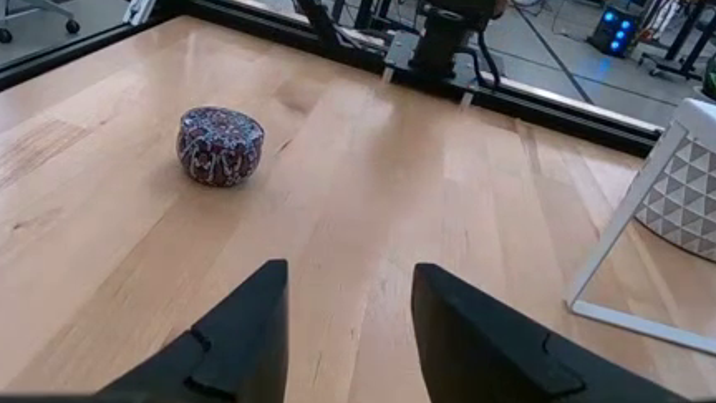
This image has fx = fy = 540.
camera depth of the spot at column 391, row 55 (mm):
725
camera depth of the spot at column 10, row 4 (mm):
2512
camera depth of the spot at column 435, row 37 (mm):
700
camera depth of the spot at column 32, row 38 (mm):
2389
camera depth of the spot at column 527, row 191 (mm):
533
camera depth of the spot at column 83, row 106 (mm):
426
